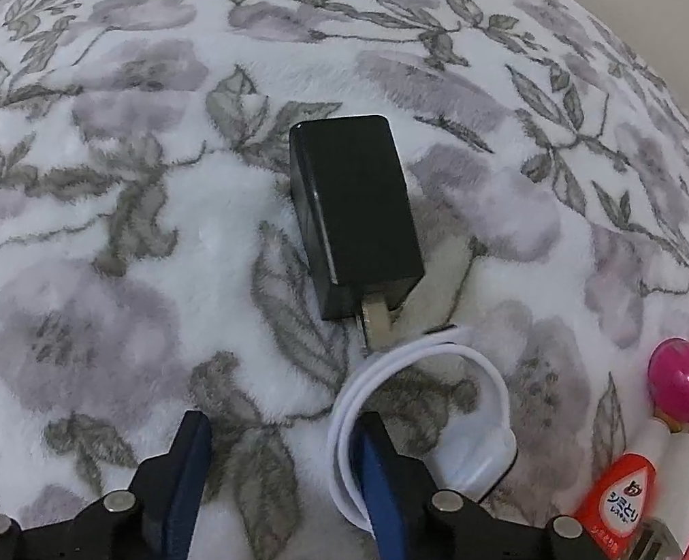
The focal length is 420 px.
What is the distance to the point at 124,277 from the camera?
0.126 m

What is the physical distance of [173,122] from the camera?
15.2 centimetres

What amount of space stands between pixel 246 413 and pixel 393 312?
2.30 inches

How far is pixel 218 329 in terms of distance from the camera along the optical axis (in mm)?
127

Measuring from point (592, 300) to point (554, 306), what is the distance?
0.082 ft

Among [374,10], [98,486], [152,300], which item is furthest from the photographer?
[374,10]

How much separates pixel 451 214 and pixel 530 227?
0.037m

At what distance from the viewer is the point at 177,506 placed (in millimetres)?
71

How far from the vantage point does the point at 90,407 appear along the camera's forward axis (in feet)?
0.356

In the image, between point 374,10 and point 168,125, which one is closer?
point 168,125

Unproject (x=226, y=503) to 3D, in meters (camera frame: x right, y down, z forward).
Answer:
(-0.033, 0.066, 0.108)

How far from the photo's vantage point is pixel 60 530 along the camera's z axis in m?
0.058

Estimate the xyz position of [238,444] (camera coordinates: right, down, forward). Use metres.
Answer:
(-0.031, 0.049, 0.115)

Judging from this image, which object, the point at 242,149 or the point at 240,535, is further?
the point at 242,149

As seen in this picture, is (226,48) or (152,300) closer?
(152,300)

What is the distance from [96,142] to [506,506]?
0.691 ft

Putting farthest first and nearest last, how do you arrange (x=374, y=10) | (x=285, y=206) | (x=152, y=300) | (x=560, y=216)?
1. (x=374, y=10)
2. (x=560, y=216)
3. (x=285, y=206)
4. (x=152, y=300)

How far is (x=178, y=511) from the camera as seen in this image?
7.1 cm

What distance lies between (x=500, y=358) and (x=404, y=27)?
184 mm

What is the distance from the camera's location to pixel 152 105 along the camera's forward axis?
6.06 inches

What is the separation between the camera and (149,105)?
0.504ft

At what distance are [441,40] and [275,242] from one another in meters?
0.164

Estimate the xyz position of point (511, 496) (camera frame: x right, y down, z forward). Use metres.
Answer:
(0.062, 0.074, 0.126)
